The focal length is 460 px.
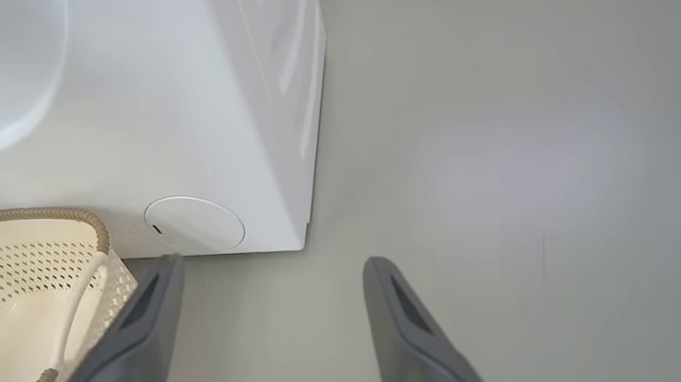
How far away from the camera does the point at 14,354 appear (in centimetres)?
45.7

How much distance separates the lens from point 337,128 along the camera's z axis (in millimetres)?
601

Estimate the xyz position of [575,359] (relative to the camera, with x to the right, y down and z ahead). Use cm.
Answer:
(18.2, 13.3, 38.7)

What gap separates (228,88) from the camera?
0.301 meters

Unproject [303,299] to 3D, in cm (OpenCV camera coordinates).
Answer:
(-3.7, 10.8, 45.0)

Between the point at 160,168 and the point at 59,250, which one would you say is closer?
the point at 160,168

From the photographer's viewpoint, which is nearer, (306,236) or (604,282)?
(604,282)

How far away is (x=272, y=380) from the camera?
40.3cm

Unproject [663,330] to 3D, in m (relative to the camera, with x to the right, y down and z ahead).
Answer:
(0.249, 0.109, 0.392)

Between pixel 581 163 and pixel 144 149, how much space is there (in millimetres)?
431

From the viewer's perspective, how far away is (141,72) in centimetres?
29.2

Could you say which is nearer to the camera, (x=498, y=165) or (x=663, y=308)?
(x=663, y=308)

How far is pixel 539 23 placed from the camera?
66.9 centimetres

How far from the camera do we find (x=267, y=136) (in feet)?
1.165

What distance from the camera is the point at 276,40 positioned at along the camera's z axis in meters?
0.398

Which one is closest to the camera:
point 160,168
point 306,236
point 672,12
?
point 160,168

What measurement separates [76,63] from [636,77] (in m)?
0.589

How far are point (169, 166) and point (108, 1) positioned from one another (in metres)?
0.148

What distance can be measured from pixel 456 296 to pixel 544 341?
0.075m

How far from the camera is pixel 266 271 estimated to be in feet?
1.567

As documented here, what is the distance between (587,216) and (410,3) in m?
0.456

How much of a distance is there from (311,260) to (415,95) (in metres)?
0.274

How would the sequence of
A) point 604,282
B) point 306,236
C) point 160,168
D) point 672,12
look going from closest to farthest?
point 160,168
point 604,282
point 306,236
point 672,12
